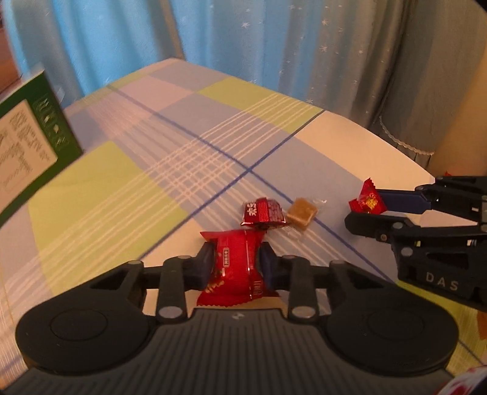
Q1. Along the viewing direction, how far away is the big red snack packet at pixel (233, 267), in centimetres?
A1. 12.8cm

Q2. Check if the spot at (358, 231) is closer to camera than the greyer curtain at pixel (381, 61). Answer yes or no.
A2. Yes

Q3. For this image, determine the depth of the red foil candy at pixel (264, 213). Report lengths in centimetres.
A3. 16.3cm

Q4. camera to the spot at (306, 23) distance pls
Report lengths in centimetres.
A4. 60.6cm

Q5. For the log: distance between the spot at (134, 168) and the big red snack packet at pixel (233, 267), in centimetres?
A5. 16.3cm

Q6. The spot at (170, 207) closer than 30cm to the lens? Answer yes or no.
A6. Yes

